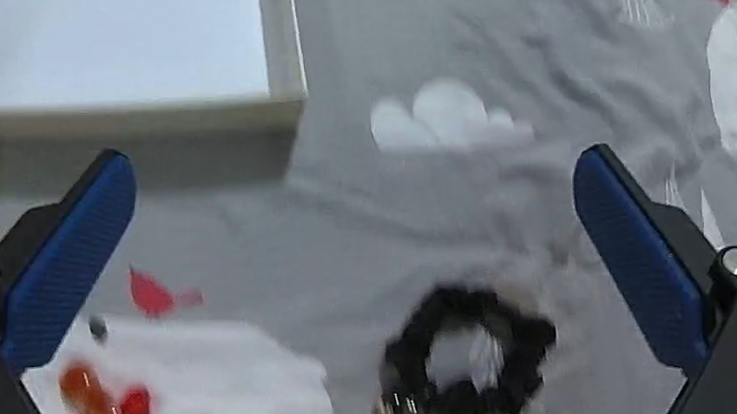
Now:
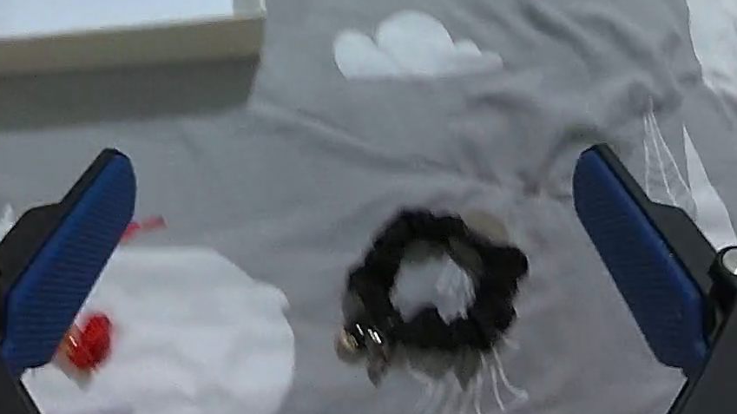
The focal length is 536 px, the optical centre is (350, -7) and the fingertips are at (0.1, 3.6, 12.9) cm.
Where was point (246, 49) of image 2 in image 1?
[283, 121]
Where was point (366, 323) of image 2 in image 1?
[403, 392]
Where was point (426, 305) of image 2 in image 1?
[461, 377]
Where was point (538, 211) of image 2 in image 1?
[566, 281]
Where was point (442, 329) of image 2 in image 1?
[475, 398]
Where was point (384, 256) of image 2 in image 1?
[421, 329]
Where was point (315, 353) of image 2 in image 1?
out of view
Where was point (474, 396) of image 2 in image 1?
out of view
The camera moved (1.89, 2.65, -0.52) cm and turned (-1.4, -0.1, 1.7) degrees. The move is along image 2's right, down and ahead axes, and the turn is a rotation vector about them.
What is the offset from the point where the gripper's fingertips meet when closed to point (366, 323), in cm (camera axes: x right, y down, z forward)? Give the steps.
Match in image 1: (403, 392)
Lens distortion: too large to triangulate
Estimated depth ≈ 17.2 cm
Right of the camera ≈ 0.6 cm
Down from the camera ≈ 12.3 cm
Offset = (right, down, depth) - fingertips = (0.6, 12.3, 17.2) - (0.1, 3.6, 12.9) = (0.5, 8.7, 4.3) cm
Would the fingertips close on that exact spot? no
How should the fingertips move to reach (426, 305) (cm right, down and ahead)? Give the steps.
Match in image 1: (461, 377)
Lens distortion: too large to triangulate
Estimated depth ≈ 17.2 cm
Right of the camera ≈ 2.8 cm
Down from the camera ≈ 11.5 cm
Offset = (right, down, depth) - fingertips = (2.8, 11.5, 17.2) - (0.1, 3.6, 12.9) = (2.7, 7.9, 4.3) cm
Would the fingertips close on that exact spot? no
